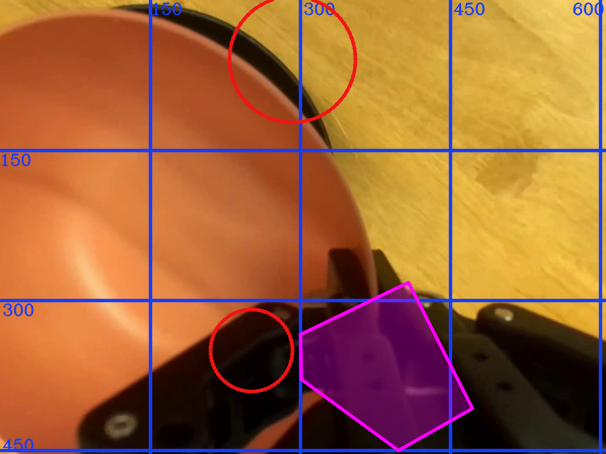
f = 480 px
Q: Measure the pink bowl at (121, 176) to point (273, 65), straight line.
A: Close to 11.5 cm.
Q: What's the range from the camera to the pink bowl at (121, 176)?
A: That's 19.9 cm.
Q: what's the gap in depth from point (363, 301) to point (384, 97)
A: Around 15.3 cm deeper.
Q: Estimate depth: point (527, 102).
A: 28.6 cm.
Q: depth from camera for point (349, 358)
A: Maybe 9.7 cm.
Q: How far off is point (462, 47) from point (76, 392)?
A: roughly 26.2 cm
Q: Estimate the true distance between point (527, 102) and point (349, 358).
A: roughly 24.3 cm
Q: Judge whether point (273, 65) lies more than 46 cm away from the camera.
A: No.
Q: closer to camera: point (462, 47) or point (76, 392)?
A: Pretty sure it's point (76, 392).
